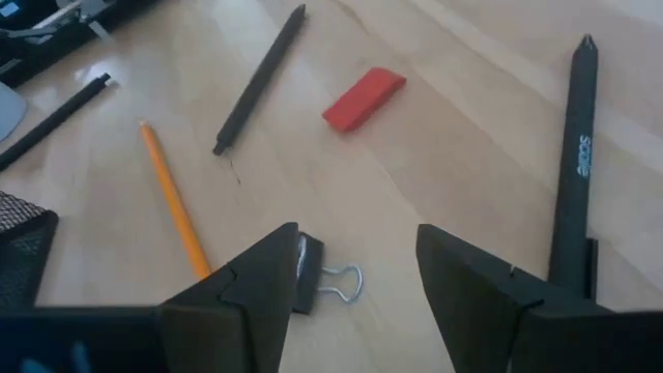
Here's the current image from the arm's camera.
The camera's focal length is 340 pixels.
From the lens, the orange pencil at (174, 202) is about 203 mm away.
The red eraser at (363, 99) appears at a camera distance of 190 mm.
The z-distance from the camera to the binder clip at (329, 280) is 148 mm.
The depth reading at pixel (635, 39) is 156 mm.
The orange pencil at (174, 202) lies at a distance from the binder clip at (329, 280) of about 113 mm.
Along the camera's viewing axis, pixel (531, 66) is 168 mm out.
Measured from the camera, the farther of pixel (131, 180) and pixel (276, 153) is pixel (131, 180).
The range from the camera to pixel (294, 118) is 210 mm.
